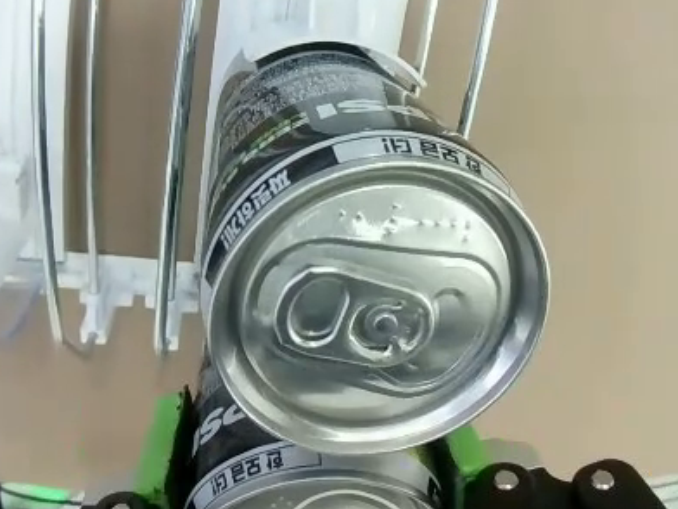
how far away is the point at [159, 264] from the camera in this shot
Approximately 0.243 m.
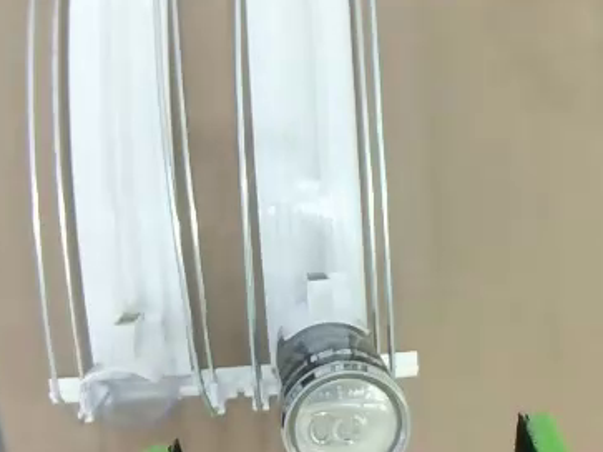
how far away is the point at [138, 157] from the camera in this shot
Approximately 0.368 m.
